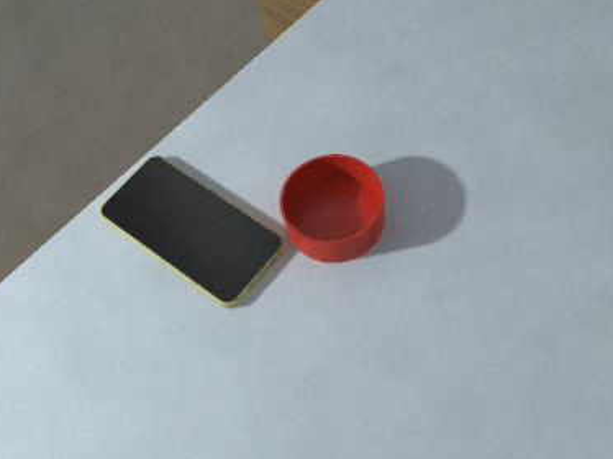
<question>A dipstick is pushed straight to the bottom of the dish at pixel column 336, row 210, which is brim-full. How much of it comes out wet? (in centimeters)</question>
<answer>roughly 2.9 centimeters</answer>
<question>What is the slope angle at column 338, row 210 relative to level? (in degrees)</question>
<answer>roughly 0 deg</answer>
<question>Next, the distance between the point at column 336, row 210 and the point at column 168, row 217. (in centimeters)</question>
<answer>roughly 13.0 centimeters</answer>
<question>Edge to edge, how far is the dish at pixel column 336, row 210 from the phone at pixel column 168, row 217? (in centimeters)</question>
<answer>roughly 0.5 centimeters</answer>
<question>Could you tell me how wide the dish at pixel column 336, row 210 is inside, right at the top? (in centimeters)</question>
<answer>roughly 7.1 centimeters</answer>
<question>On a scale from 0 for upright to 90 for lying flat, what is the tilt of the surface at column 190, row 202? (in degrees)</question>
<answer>roughly 90 deg</answer>
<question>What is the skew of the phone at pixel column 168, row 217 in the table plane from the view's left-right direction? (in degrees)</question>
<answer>roughly 39 deg</answer>
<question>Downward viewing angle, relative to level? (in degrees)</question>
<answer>roughly 59 deg</answer>
